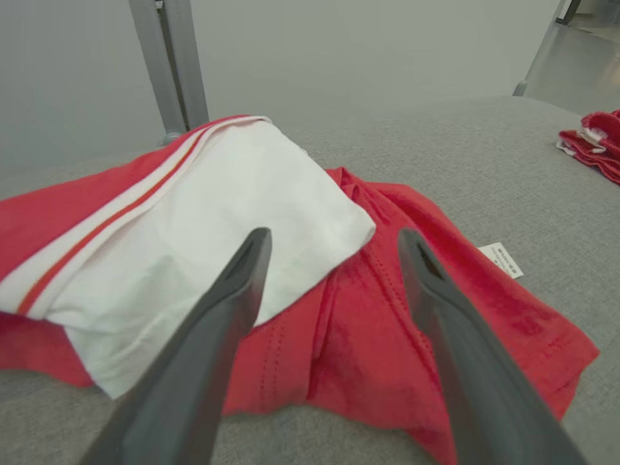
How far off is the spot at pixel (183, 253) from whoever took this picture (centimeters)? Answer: The depth is 12.3 cm.
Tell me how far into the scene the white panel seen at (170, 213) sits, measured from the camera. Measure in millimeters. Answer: It's about 138 mm away.
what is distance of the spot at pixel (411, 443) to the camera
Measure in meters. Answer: Maybe 0.131 m.
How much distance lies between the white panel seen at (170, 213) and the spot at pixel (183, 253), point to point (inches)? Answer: Around 1.0 in.
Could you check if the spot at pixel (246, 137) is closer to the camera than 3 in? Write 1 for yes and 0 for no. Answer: 0
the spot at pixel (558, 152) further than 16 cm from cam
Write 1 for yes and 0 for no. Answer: 1
